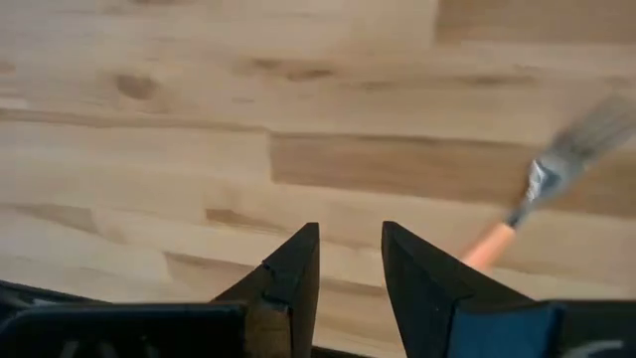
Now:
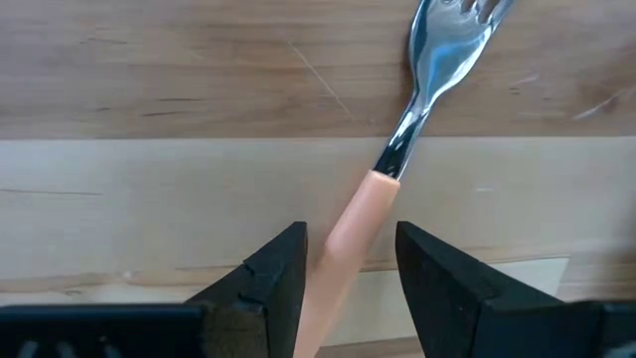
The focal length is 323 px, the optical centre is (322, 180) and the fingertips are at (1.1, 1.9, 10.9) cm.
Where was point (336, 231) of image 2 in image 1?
[477, 249]
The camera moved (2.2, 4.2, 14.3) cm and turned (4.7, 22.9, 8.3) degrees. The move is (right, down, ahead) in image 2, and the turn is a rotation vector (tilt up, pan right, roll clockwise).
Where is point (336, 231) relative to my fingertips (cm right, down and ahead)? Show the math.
Same point in image 1: (477, 249)
Lens distortion: small
Without the rotation = (477, 249) rotated by (-4.7, -22.9, -8.3) degrees = (348, 256)
Parallax in y = 256 − 231 = 25 px
Pixels from centre = 256 − 180 = 76 px
Depth = (focal length × move down − pixels from centre × move ahead) ÷ parallax = (323 × 4.2 − 76 × 14.3) ÷ 25 = (1356.6 − 1086.8) ÷ 25 = 269.8 ÷ 25 = 10.8 cm
Right of the camera = (x − centre x) × depth ÷ focal length = (336 − 322) × 10.8 ÷ 323 = 0.5 cm
Down from the camera = (y − centre y) × depth ÷ focal length = (231 − 180) × 10.8 ÷ 323 = 1.7 cm
Offset = (right, down, depth) − fingertips = (0.5, 1.7, 10.8) − (1.1, 1.9, 10.9) = (-0.6, -0.2, -0.1) cm
Would the fingertips close on that exact spot? yes
